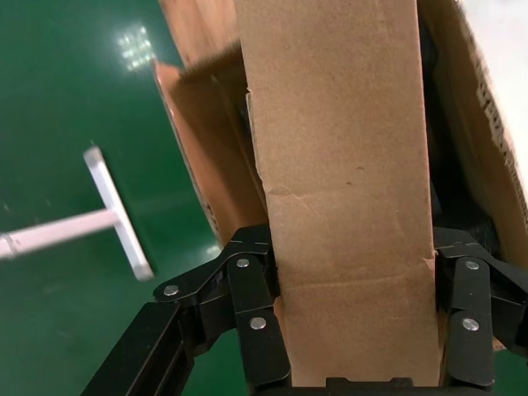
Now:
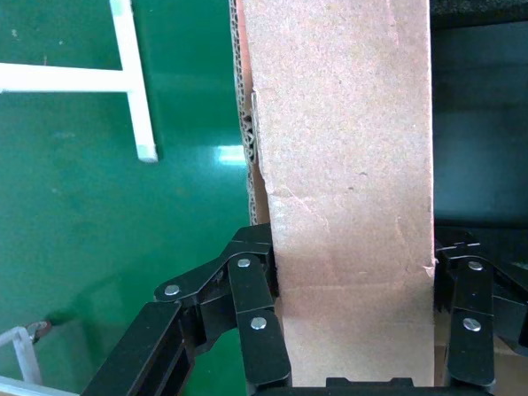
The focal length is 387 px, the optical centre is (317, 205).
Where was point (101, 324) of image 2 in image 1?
out of view
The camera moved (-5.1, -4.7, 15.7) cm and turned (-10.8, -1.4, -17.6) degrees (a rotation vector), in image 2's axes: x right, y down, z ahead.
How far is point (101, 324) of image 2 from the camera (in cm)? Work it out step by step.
In image 1: out of view, so can't triangulate
Depth ~ 172.4 cm
